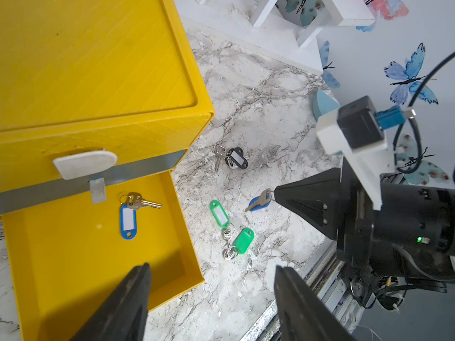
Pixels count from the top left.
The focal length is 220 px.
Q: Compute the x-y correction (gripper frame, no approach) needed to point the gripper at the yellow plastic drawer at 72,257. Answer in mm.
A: Shift 181 mm to the left and 153 mm down.
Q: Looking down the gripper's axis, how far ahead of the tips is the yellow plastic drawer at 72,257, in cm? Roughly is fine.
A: It's 13 cm.
